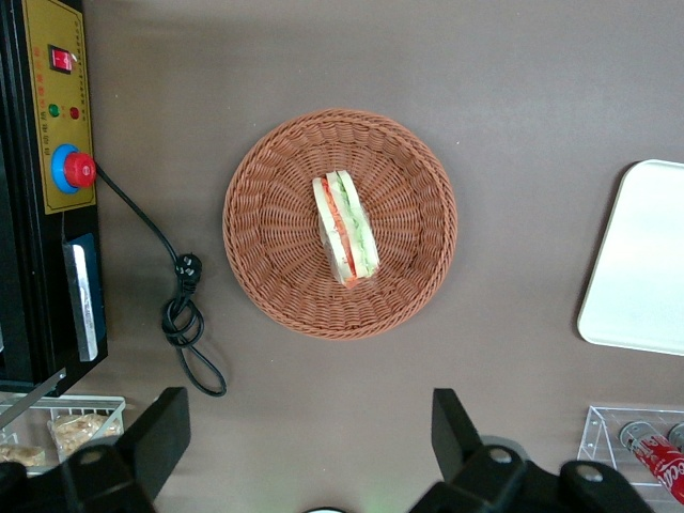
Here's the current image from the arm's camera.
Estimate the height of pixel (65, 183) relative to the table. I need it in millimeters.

84

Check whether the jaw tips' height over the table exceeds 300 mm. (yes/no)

yes

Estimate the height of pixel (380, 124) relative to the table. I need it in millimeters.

54

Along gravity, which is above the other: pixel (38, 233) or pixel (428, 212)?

pixel (38, 233)

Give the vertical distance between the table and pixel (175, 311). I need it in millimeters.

15

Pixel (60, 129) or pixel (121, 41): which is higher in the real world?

pixel (60, 129)

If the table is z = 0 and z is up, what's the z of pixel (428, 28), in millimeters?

0

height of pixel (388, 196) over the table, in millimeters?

18

